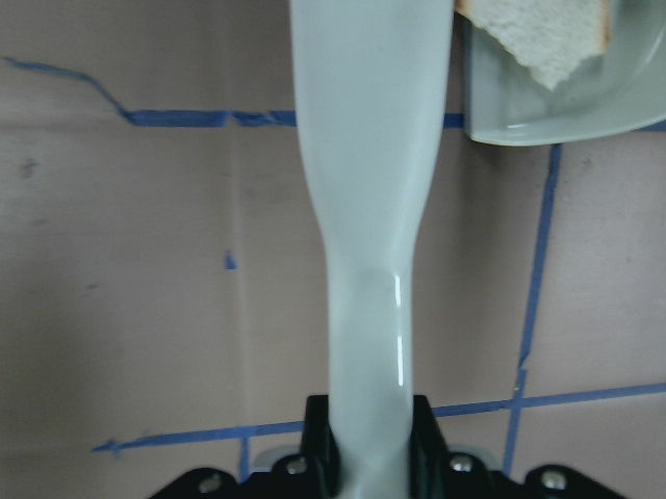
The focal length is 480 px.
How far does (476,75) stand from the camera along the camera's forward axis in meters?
0.33

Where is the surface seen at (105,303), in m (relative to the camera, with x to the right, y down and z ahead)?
(-0.157, 0.035, 0.329)

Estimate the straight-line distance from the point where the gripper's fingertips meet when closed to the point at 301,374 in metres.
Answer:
0.22

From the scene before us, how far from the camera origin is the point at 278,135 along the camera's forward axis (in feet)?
1.03

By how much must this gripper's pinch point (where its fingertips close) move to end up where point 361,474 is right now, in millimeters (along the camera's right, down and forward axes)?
(-5, 5, -26)

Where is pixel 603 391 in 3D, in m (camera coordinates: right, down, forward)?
(0.245, 0.128, 0.441)

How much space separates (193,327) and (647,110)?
0.36m

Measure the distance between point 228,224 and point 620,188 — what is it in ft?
0.99

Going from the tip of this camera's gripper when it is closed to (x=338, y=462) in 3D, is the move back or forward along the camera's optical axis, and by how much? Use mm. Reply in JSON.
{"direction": "back", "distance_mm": 25}

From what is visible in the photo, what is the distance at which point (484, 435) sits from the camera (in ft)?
1.42

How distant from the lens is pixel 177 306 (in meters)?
0.34

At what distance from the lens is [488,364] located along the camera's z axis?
408mm

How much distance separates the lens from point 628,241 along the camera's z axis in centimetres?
39.4

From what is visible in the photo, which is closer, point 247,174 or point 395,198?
point 395,198

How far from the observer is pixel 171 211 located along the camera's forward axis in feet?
1.04

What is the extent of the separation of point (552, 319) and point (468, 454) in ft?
1.07

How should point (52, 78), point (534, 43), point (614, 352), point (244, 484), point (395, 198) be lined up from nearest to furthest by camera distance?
point (244, 484)
point (395, 198)
point (52, 78)
point (534, 43)
point (614, 352)

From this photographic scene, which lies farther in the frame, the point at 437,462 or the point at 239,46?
the point at 239,46

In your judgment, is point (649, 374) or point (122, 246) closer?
point (122, 246)

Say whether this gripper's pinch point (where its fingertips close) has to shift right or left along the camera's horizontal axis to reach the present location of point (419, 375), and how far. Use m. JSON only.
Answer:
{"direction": "right", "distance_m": 0.057}

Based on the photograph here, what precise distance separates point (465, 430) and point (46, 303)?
0.35 metres

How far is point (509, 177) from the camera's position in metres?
0.36

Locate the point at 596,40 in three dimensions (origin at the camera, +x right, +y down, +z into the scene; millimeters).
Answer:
(171, -139, 316)

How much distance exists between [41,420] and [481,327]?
34.1 centimetres

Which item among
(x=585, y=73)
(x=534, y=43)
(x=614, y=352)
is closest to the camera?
(x=534, y=43)

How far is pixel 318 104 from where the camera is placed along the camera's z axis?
13.7 centimetres

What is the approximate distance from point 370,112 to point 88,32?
0.742 feet
